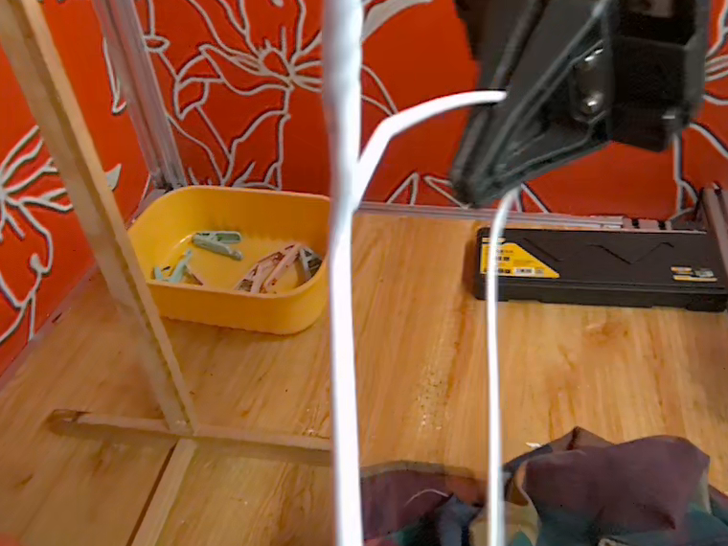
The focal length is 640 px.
Input: For this image, determine the depth of the yellow tray at column 229, row 311. Roughly is fine.
Output: Approximately 67 centimeters.
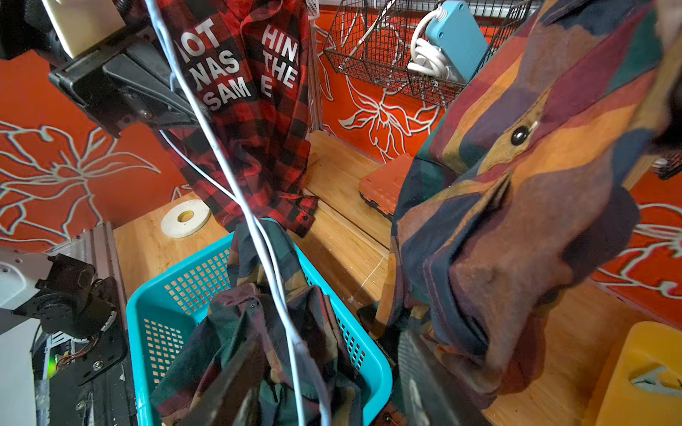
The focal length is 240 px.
Input: For this image, determine the depth of pixel column 555, row 127. Roughly is fine.
Output: Approximately 13 centimeters.
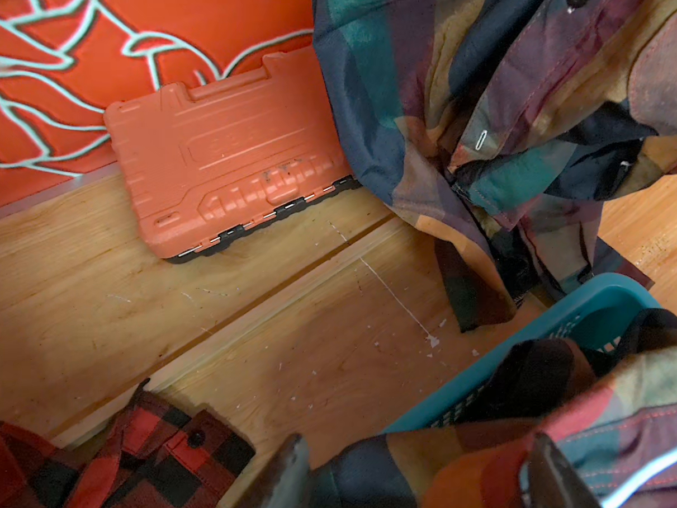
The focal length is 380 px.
Input: For this image, determine the depth of pixel column 653, row 77. Roughly is fine.
Output: Approximately 14 centimeters.
